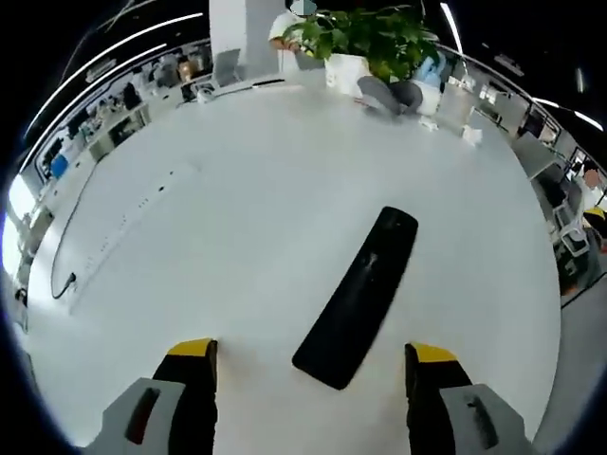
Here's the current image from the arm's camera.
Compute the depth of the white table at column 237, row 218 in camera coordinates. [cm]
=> 17.7 centimetres.
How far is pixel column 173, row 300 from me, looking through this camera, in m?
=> 0.130 metres.
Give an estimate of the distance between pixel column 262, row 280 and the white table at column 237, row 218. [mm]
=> 68 millimetres.
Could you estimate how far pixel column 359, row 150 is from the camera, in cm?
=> 24.8 centimetres.
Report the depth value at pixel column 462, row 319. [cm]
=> 12.4 centimetres.
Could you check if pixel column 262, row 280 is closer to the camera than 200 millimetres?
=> Yep.
